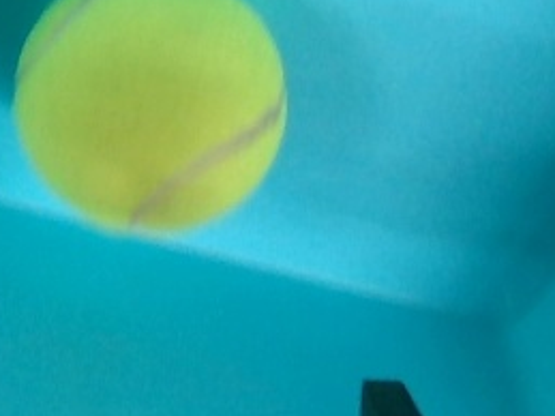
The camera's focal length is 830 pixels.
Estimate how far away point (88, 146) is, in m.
0.195
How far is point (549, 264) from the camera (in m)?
0.282
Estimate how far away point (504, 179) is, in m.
0.262
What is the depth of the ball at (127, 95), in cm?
20.0
